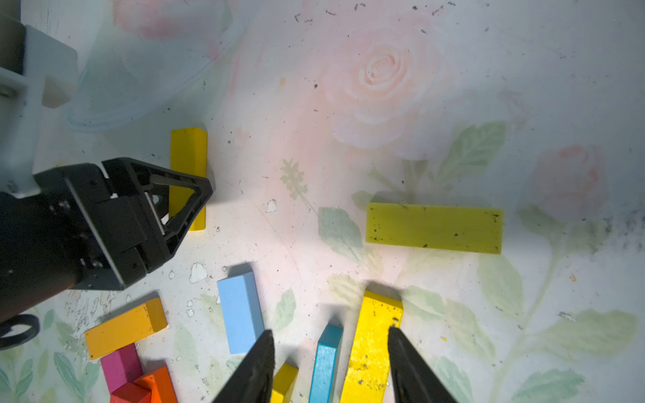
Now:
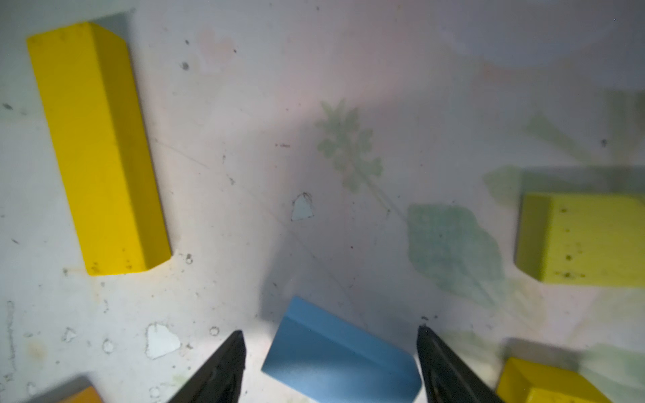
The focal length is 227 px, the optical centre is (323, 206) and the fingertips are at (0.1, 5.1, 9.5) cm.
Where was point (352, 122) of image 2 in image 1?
[295, 168]
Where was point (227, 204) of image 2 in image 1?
[238, 203]
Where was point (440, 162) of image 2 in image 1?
[332, 188]
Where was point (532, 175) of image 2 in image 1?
[373, 195]
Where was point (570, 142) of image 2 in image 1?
[388, 181]
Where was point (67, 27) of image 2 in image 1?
[187, 128]
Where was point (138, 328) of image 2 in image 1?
[188, 265]
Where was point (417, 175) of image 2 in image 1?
[322, 193]
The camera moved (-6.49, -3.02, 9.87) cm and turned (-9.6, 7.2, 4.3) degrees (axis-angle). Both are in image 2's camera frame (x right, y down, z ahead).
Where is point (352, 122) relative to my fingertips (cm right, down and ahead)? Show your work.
Match in image 1: (295, 168)
Lens distortion: small
With the camera's turn undone = (295, 168) rotated by (9.6, -7.2, -4.3) degrees = (259, 129)
Parallax in x = 259 − 352 = -93 px
Pixels from centre = 259 − 323 = -64 px
Depth = (focal length × move right − pixels from centre × move ahead) ÷ parallax = (227 × (-6.49) − (-64) × 9.87) ÷ (-93) = (-1473.23 − (-631.68)) ÷ (-93) = -841.55 ÷ (-93) = 9.0 cm
Right of the camera ≈ 1.1 cm
Down from the camera ≈ -3.1 cm
From the fingertips = (right, down, depth) − fingertips = (1.1, -3.1, 9.0) − (0.1, 5.1, 9.5) = (1.0, -8.2, -0.5) cm
Between the fingers? no
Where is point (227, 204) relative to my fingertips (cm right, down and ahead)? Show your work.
Match in image 1: (238, 203)
Lens distortion: small
With the camera's turn undone = (238, 203) rotated by (9.6, -7.2, -4.3) degrees = (201, 171)
Parallax in y = 171 − 204 = -33 px
Pixels from centre = 171 − 206 = -35 px
Depth = (focal length × move down − pixels from centre × move ahead) ÷ parallax = (227 × (-3.02) − (-35) × 9.87) ÷ (-33) = (-685.54 − (-345.45)) ÷ (-33) = -340.09 ÷ (-33) = 10.3 cm
Right of the camera = (x − centre x) × depth ÷ focal length = (227 − 323) × 10.3 ÷ 227 = -4.4 cm
Down from the camera = (y − centre y) × depth ÷ focal length = (204 − 206) × 10.3 ÷ 227 = -0.1 cm
From the fingertips = (right, down, depth) − fingertips = (-4.4, -0.1, 10.3) − (0.1, 5.1, 9.5) = (-4.5, -5.2, 0.8) cm
Between the fingers? no
